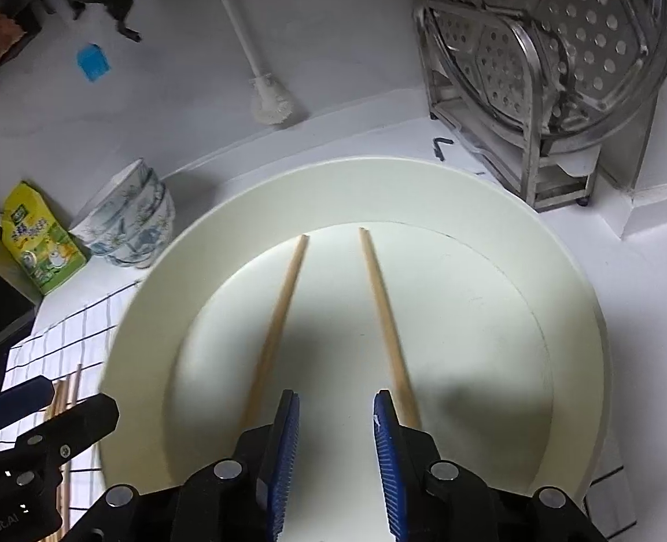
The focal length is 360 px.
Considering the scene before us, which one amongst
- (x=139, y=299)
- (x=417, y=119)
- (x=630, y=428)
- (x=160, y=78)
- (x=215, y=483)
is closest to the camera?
(x=215, y=483)

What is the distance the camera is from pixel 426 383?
193mm

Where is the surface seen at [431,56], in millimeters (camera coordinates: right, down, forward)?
(112, -255, 352)

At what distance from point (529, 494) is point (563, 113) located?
0.794 feet

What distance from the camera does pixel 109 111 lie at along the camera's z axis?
13.98 inches

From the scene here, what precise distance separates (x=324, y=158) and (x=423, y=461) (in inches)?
15.63

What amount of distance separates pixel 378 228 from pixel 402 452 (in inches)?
8.40

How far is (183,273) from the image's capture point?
26.2cm

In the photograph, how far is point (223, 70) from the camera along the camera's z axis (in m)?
0.360

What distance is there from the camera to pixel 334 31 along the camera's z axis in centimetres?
34.7

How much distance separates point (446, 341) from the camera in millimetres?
206

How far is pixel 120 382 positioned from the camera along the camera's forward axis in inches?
7.95

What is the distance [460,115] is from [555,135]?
0.190 meters

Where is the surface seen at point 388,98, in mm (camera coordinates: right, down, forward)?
(69, -223, 414)

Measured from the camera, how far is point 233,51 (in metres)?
0.344

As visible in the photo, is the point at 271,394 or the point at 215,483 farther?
the point at 271,394

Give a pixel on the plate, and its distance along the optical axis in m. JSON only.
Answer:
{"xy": [565, 286], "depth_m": 0.160}

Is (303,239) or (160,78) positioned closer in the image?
(303,239)
